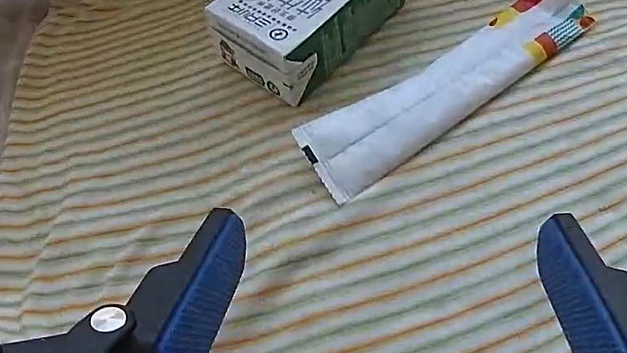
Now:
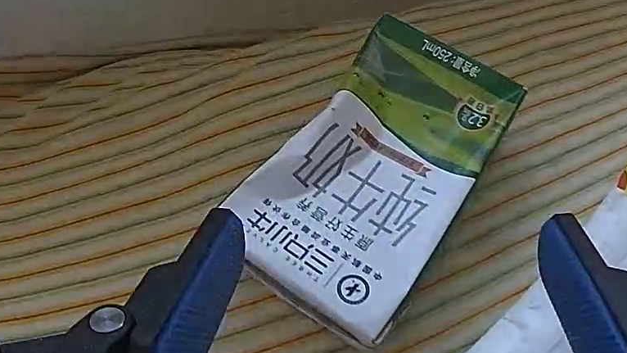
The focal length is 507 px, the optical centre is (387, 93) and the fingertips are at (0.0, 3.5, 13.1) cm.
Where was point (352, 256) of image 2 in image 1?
[282, 22]
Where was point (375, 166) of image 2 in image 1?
out of view
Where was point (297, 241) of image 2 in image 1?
[252, 15]
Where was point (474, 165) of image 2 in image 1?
out of view
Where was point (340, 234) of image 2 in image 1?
[278, 13]
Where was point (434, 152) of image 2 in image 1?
out of view
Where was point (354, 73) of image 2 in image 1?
out of view
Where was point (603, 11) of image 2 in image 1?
out of view
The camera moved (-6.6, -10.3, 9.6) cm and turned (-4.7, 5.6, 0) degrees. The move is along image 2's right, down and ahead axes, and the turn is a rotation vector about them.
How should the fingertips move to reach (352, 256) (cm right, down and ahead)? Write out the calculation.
Match in image 1: (282, 22)
Lens distortion: small
Without the rotation = (282, 22) rotated by (4.7, -5.6, 0) degrees = (227, -23)
Parallax in y = -23 − 256 = -279 px
Pixels from centre = -23 − 93 = -116 px
Depth = (focal length × move down − pixels from centre × move ahead) / parallax = (507 × (-10.3) − (-116) × 9.6) / (-279) = (-5222.1 − (-1113.6)) / (-279) = -4108.5 / (-279) = 14.7 cm
Right of the camera ≈ -1.1 cm
Down from the camera ≈ 4.9 cm
From the fingertips = (right, down, depth) − fingertips = (-1.1, 4.9, 14.7) − (0.0, 3.5, 13.1) = (-1.1, 1.4, 1.6) cm
If I closed now, would that point be between the fingertips? no
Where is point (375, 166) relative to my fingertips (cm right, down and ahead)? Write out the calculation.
Match in image 1: out of view, so can't triangulate
Depth ≈ 15.9 cm
Right of the camera = (x − centre x) × depth / focal length = (375 − 387) × 15.9 / 507 = -0.4 cm
Down from the camera = (y − centre y) × depth / focal length = (166 − 93) × 15.9 / 507 = 2.3 cm
From the fingertips = (right, down, depth) − fingertips = (-0.4, 2.3, 15.9) − (0.0, 3.5, 13.1) = (-0.4, -1.2, 2.8) cm
If I closed now, would that point be between the fingertips? no
